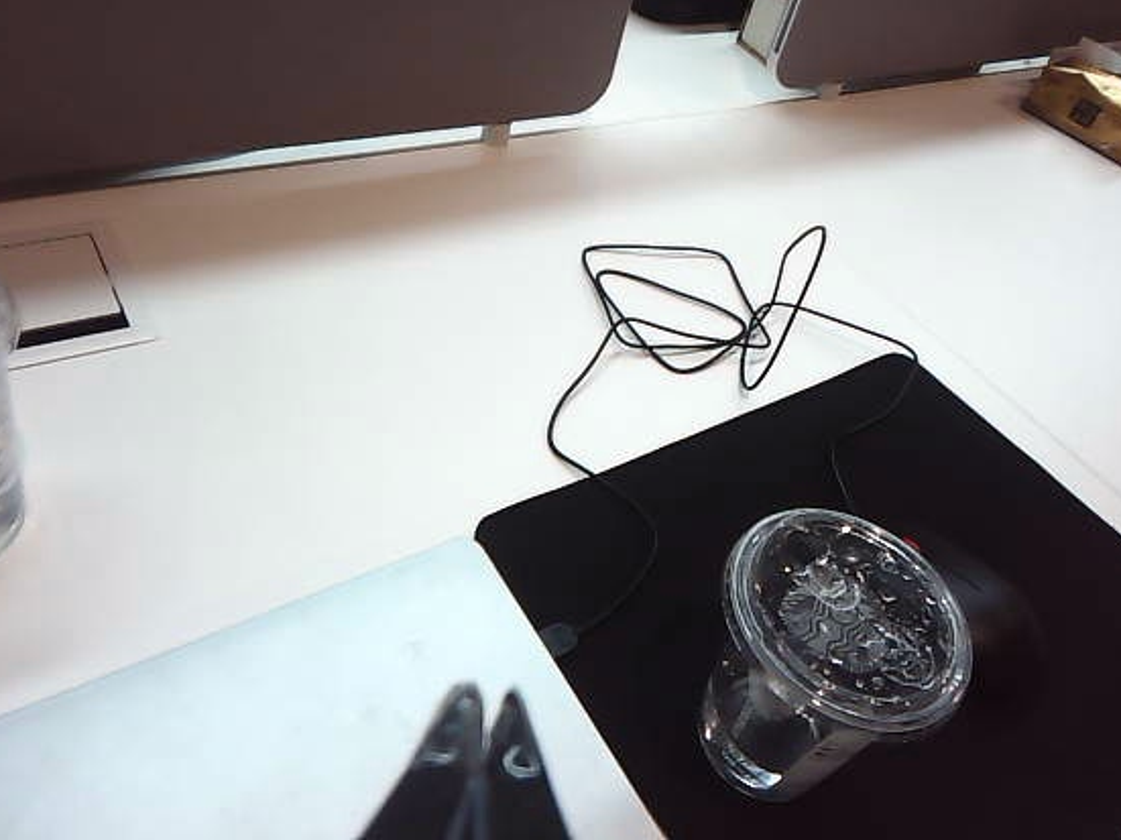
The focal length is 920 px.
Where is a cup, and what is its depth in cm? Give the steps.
Location: (849, 651)
Edges: (821, 780), (864, 521)
Size in the image = sqrt((864 - 821)^2 + (780 - 521)^2) = 263 px
True size ≈ 10.6 cm
Depth = focal length * true size / size in the image = 920 * 10.6 / 263 = 37.1 cm
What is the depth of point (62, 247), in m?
0.579
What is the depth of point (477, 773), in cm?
37.4
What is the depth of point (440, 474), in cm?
50.8
